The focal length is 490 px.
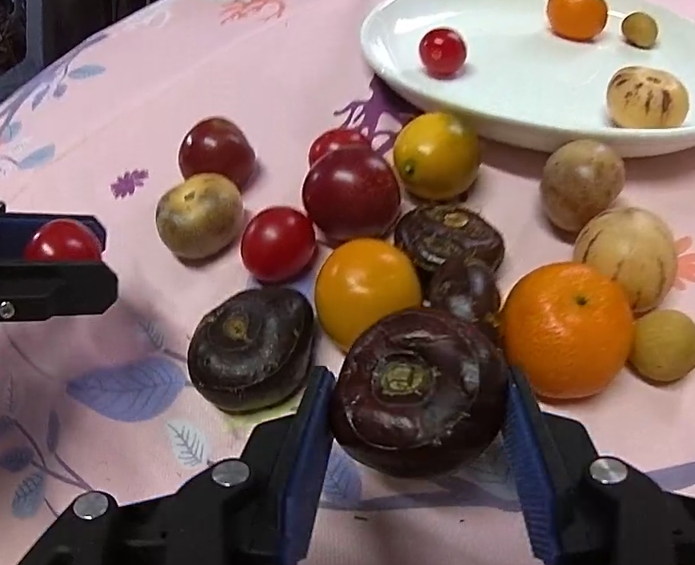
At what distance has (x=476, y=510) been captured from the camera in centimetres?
13.4

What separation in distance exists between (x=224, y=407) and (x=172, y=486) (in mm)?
35

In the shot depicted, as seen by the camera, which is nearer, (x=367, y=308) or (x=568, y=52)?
(x=367, y=308)

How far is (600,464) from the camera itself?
0.074 metres

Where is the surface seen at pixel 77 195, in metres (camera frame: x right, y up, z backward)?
(-0.172, 0.051, -0.273)

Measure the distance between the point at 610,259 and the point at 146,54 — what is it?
0.416 metres

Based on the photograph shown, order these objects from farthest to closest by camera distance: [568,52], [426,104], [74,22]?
[74,22]
[568,52]
[426,104]

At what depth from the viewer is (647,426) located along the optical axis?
0.137 metres

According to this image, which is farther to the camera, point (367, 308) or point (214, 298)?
point (214, 298)

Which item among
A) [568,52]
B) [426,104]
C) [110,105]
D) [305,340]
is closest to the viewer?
[305,340]

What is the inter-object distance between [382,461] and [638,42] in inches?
13.84

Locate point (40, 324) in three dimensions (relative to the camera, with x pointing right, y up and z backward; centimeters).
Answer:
(-15.4, -2.2, -20.9)

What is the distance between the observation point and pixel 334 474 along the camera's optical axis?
0.149 meters

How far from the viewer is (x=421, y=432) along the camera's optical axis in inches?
4.07

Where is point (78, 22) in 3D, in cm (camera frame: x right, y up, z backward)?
(-110.7, 98.1, -153.6)

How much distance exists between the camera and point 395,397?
0.109m

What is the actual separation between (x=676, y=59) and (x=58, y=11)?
202.7 cm

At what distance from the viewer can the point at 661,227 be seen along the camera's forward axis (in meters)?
0.151

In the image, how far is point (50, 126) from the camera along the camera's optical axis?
13.32 inches

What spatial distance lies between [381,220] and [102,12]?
6.490 ft

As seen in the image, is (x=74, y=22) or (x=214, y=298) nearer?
(x=214, y=298)

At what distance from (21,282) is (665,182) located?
0.274 meters

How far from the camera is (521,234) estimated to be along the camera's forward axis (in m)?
0.201
